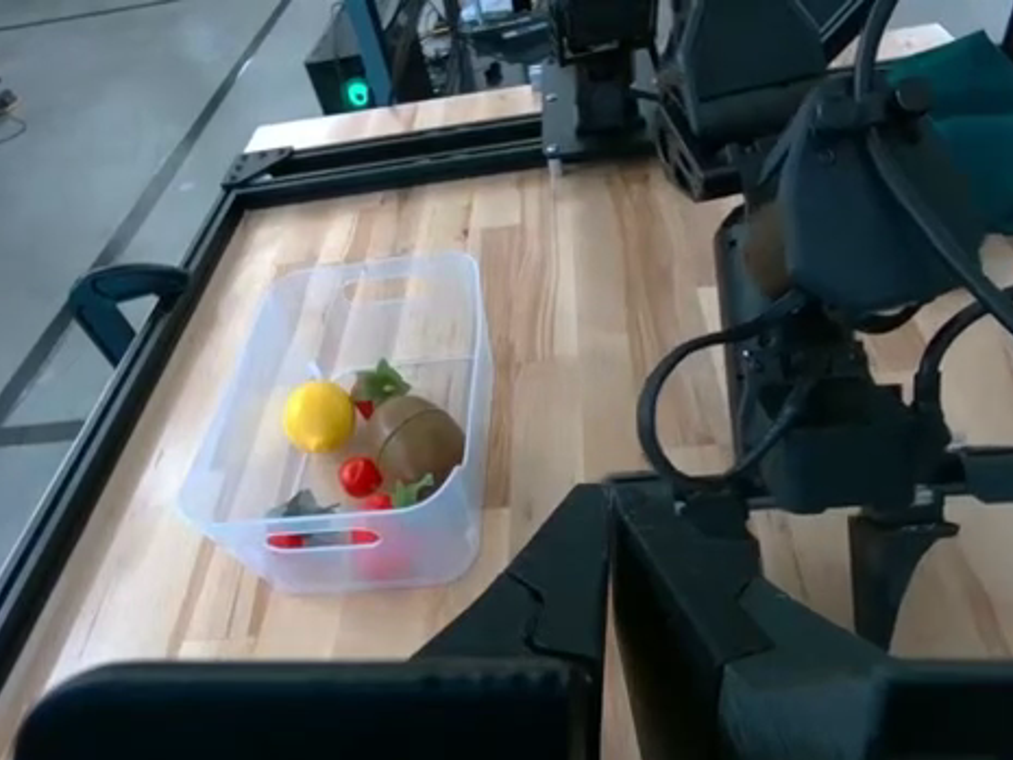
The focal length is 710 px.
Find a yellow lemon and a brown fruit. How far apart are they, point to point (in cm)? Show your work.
Yellow lemon: at (319, 410), depth: about 42.0 cm
Brown fruit: at (415, 432), depth: about 39.8 cm
Difference in the image plane: about 6.3 cm
Depth difference = 42.0 - 39.8 = 2.2 cm
Straight-line distance = sqrt(difference in the image plane^2 + depth difference^2) = sqrt(6.3^2 + 2.2^2) = 6.7 cm
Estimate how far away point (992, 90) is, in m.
0.516
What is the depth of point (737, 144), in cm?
30.3
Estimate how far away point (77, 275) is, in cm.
237.4
